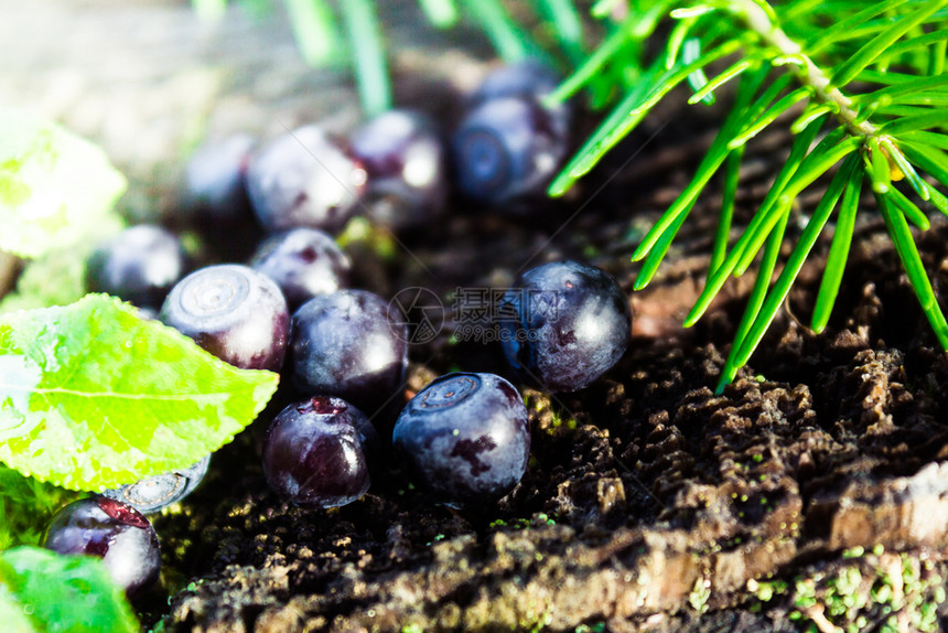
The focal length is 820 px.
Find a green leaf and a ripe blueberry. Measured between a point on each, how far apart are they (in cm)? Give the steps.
Green leaf: pixel (787, 276), depth ≈ 5.1 cm
Ripe blueberry: pixel (465, 437), depth ≈ 5.4 cm
Offset across the image ≈ 2.3 cm
Depth offset = 5.4 - 5.1 = 0.3 cm
Distance = √(offset across the image² + depth offset²) = √(2.3² + 0.3²) = 2.3 cm
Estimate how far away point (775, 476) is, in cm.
5.0
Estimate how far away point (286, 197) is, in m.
0.08
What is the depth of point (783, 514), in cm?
4.9
